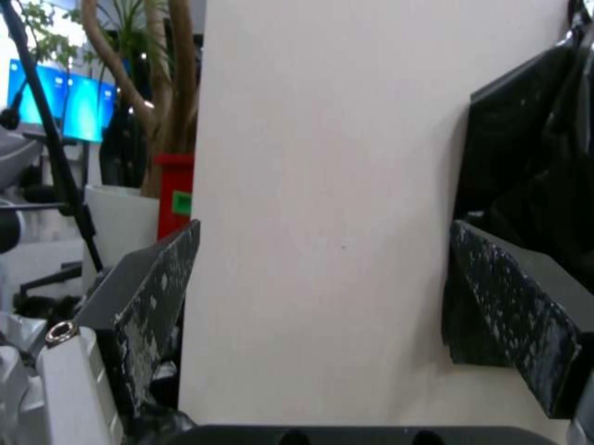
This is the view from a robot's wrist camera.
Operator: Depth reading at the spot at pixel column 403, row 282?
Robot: Approximately 47 centimetres.
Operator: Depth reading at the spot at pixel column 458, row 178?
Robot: Approximately 43 centimetres.
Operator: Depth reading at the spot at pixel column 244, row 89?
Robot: Approximately 52 centimetres.
